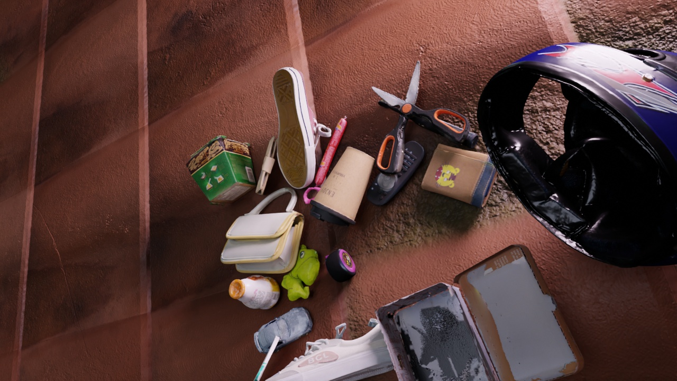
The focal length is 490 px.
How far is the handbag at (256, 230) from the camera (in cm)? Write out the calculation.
Opposite edges: (280, 188), (280, 274)
True span ≈ 17.1 cm
Span in the image = 274 − 188 = 86 px
Distance from the camera = focal length × true span ÷ span in the image = 490 × 17.1 ÷ 86 = 97.4 cm
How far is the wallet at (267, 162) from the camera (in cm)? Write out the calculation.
Opposite edges: (276, 138), (258, 194)
True span ≈ 12.3 cm
Span in the image = √((276 − 258)² + (194 − 138)²) = 59 px
Distance from the camera = focal length × true span ÷ span in the image = 490 × 12.3 ÷ 59 = 102.2 cm
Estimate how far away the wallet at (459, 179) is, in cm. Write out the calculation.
Opposite edges: (429, 163), (493, 184)
True span ≈ 11.5 cm
Span in the image = √((493 − 429)² + (184 − 163)²) = 67 px
Distance from the camera = focal length × true span ÷ span in the image = 490 × 11.5 ÷ 67 = 84.1 cm
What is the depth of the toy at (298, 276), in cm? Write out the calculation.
Opposite edges: (313, 249), (289, 300)
True span ≈ 10.7 cm
Span in the image = √((313 − 289)² + (300 − 249)²) = 56 px
Distance from the camera = focal length × true span ÷ span in the image = 490 × 10.7 ÷ 56 = 93.6 cm
